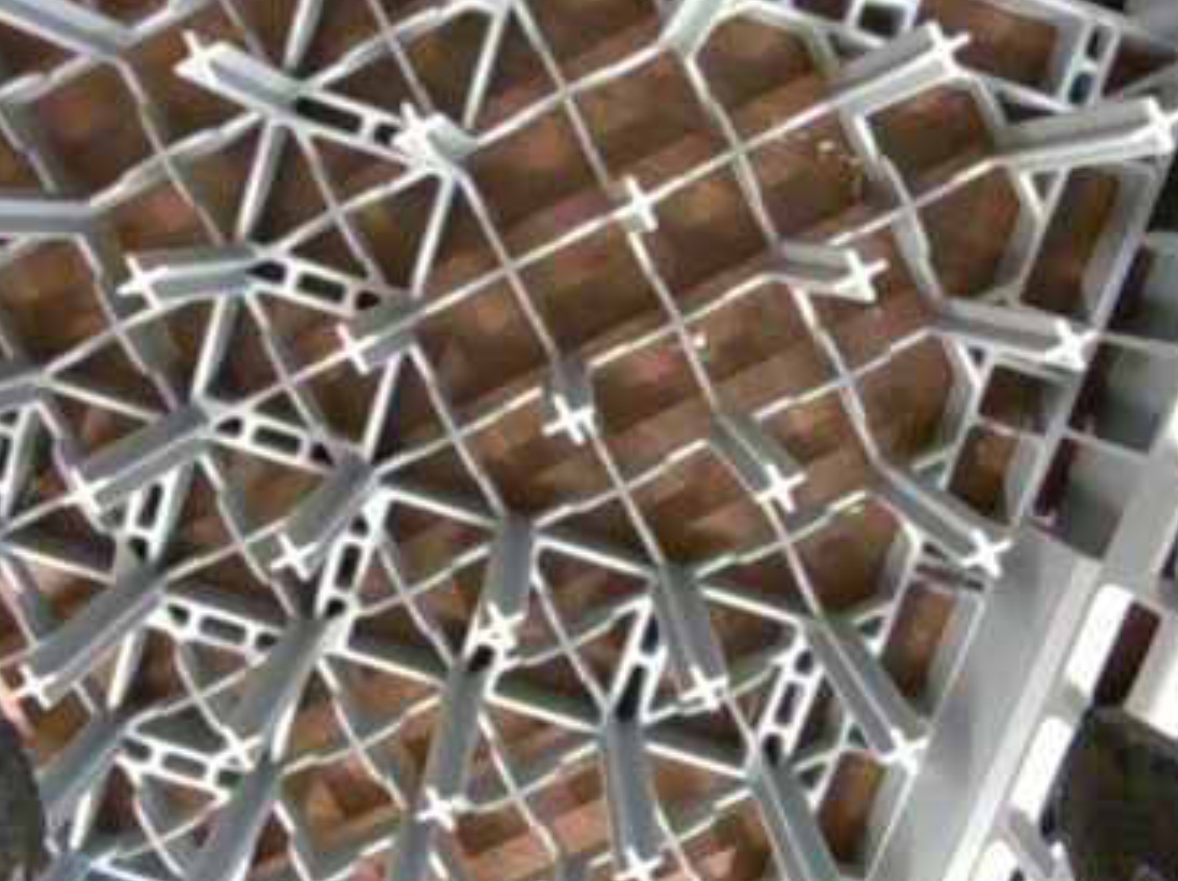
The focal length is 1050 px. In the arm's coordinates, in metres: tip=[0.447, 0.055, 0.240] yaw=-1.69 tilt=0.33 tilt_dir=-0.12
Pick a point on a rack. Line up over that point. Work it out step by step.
Rack: at (492, 398)
Going straight down, the gripper lands at: (554, 418)
Error right in the picture ≈ -0.019 m
Error up in the picture ≈ 0.003 m
Picture right, in the arm's axes = (cos(yaw), sin(yaw)) = (cos(-1.69), sin(-1.69)) = (-0.119, -0.993)
Picture up, in the arm's axes = (-sin(yaw), cos(yaw)) = (0.993, -0.119)
Move = error right × picture right + error up × picture up = -0.019 × (-0.119, -0.993) + 0.003 × (0.993, -0.119) = (0.005, 0.019) m
Target = tip + move = (0.447, 0.055) + (0.005, 0.019) = (0.452, 0.074) m
Distance to move = √(0.005² + 0.019²) = 0.01965 m
Lined up before moving (within 0.02 m)? 0.01965 < 0.02, so yes
